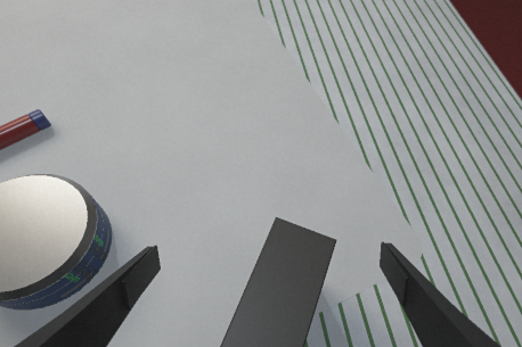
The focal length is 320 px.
Compute the x-y correction (tool frame, no approach) needed to point the gripper at the box seen at (278, 303). I need it in metres.
Right: 0.005m / down: 0.021m.
lateral delta fingertips to the can seen at (26, 242)
I need it in metres.
Left: 0.147m.
How far ahead of the fingertips is the can seen at (26, 242), measured along the gripper's pointing direction (metres)?
Approx. 0.033m.
Which side of the fingers is point (59, 294) on, and how far over (metres)?
Left: 0.131m.
What's the straight-line gap from fingertip to point (349, 206) (metres)?
Approx. 0.128m.
How far forward of the tool tip is point (59, 294), along the tool axis (metres)?
Approx. 0.029m.
